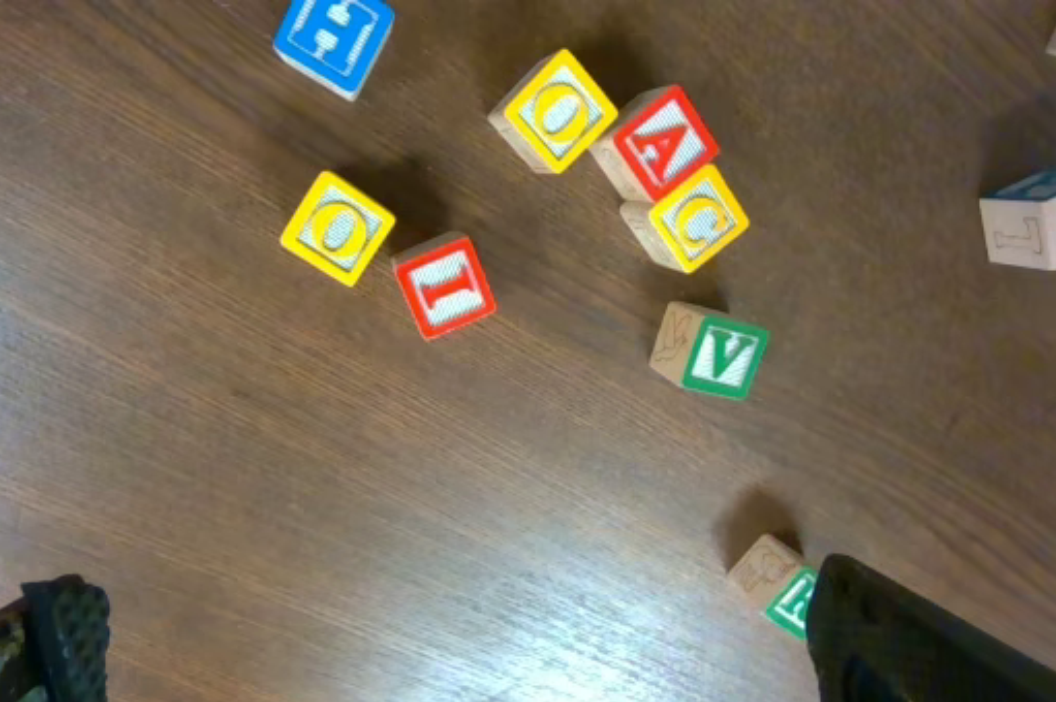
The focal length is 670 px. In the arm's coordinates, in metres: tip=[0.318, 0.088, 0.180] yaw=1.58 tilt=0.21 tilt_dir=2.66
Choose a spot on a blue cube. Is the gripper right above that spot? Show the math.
Blue cube: pixel (333, 34)
Going straight down, the gripper lands at: (389, 332)
Offset right in the picture ≈ -0.019 m
Offset up in the picture ≈ 0.106 m
Picture right, in the arm's axes = (cos(yaw), sin(yaw)) = (cos(1.58), sin(1.58)) = (-0.009, 1.000)
Picture up, in the arm's axes = (-sin(yaw), cos(yaw)) = (-1.000, -0.009)
Move = offset right × picture right + offset up × picture up = -0.019 × (-0.009, 1.000) + 0.106 × (-1.000, -0.009) = (-0.106, -0.020) m
New position = tip + move = (0.318, 0.088) + (-0.106, -0.020) = (0.212, 0.068) m
Length of the move = √((-0.106)² + (-0.020)²) = 0.108 m
Lined up (within 0.02 m)? 0.108 ≥ 0.02, so no
